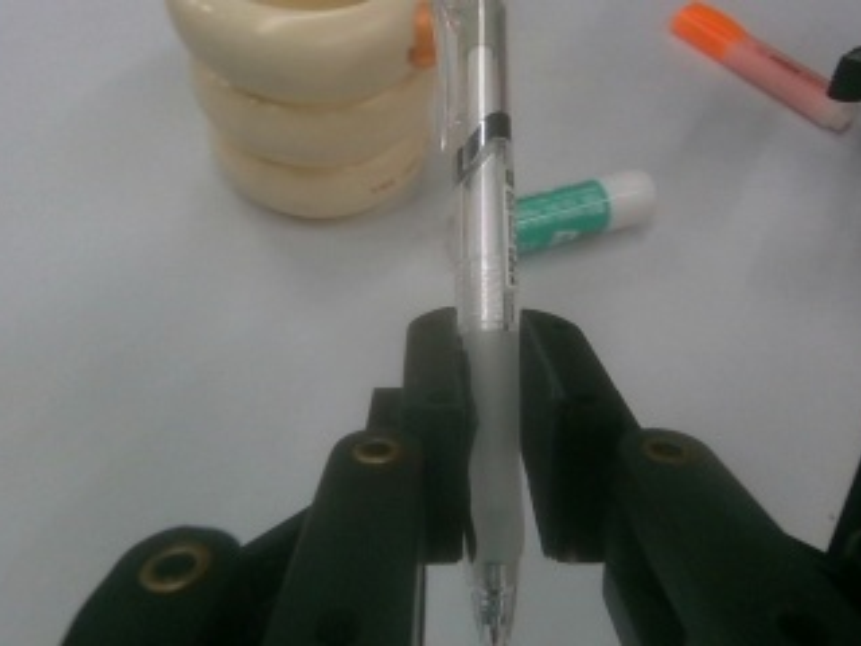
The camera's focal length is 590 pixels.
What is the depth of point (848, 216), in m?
0.307
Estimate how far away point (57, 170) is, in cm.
26.8
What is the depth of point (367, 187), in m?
0.252
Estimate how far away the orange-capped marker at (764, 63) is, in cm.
32.9
